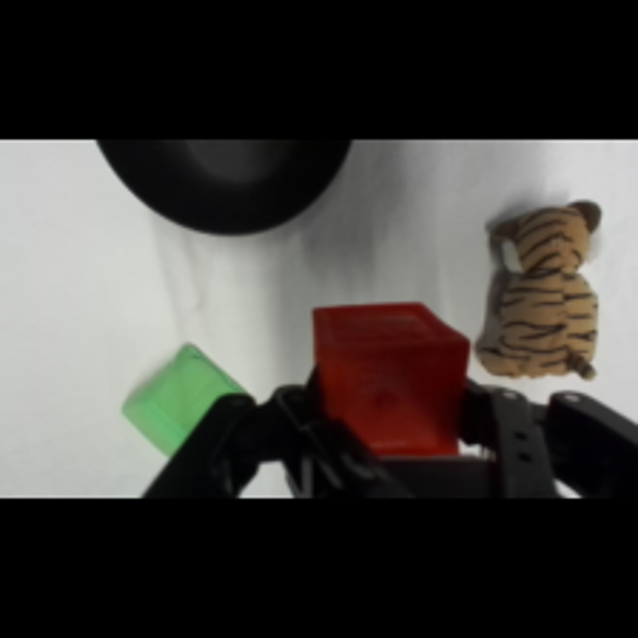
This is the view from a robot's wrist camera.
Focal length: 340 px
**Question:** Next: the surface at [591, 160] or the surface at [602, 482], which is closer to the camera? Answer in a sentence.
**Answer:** The closer one is the surface at [602, 482].

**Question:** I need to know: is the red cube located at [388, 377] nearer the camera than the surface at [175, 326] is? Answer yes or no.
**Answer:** yes

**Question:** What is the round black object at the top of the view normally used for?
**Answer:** Holding food or other items.

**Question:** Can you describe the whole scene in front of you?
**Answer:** My black gripper is holding a red cube above a white surface. A green block lies to the left, a striped tiger plush toy lies to the right, and part of a round black bowl is visible at the top.

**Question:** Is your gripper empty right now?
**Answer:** No, it isn't empty.

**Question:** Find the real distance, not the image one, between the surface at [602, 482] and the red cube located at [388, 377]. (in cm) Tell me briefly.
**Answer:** 6.8 cm or so.

